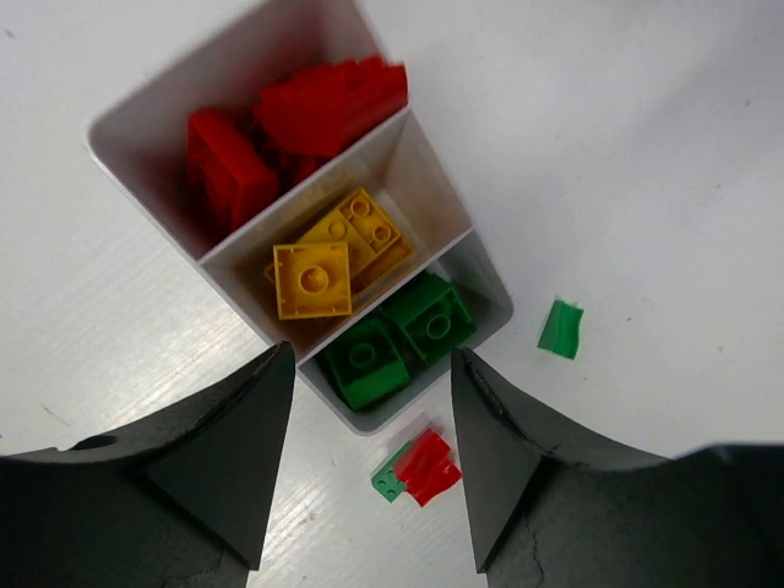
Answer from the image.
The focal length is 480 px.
For the single green lego at (561, 330), the stationary target, which direction must the white container tray at (184, 72) be moved horizontally in the image?

right

Would 0.04 metres of travel straight ahead put the fingertips further forward than the single green lego at (561, 330)? Answer yes or no.

no

Is the single green lego at (561, 330) located up or down from the white container tray at (184, 72), as seen in the picture?

down

does moving the single green lego at (561, 330) to the white container tray at (184, 72) mean bringing it closer to the camera or farther from the camera?

closer

